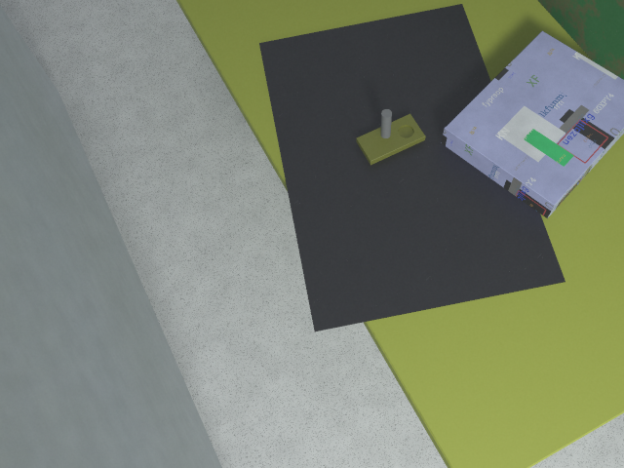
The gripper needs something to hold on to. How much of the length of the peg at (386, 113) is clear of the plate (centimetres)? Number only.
5.4
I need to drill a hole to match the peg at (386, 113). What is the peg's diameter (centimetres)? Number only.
1.5
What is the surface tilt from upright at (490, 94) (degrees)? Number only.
90
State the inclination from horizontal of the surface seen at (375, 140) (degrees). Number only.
1
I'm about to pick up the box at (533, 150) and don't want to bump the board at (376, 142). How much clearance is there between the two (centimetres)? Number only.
2.5
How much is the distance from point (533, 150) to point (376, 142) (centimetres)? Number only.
22.2
